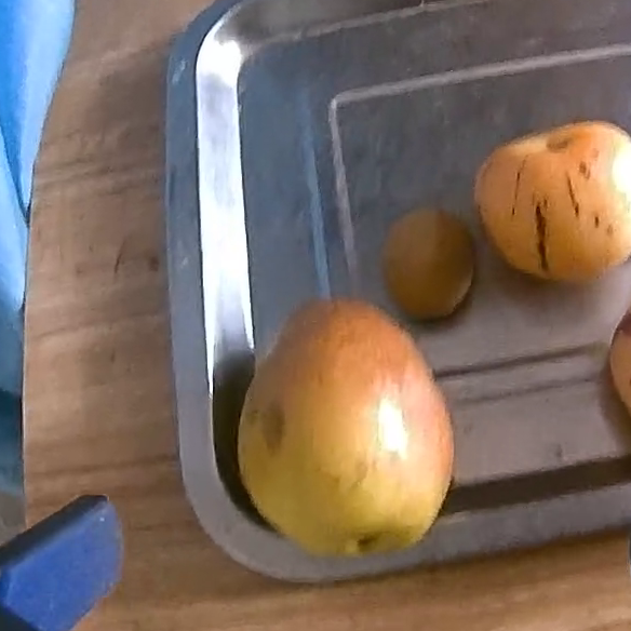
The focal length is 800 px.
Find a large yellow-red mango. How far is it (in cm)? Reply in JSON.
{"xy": [345, 426], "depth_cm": 17.3}
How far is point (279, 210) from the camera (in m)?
0.254
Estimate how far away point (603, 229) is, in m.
0.195
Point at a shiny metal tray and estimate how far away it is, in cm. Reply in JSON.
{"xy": [207, 123], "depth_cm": 25.5}
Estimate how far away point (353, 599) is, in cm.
20.8
